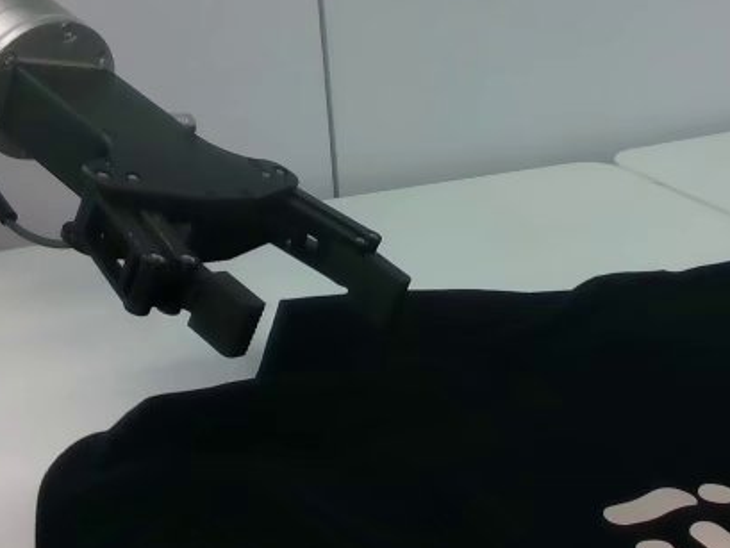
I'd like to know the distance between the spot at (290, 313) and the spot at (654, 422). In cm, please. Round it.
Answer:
About 20 centimeters
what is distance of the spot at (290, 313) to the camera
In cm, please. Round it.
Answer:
About 57 centimeters
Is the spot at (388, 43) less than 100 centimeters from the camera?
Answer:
Yes
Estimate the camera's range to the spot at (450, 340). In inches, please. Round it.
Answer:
About 21 inches
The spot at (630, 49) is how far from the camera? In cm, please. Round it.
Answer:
About 84 centimeters
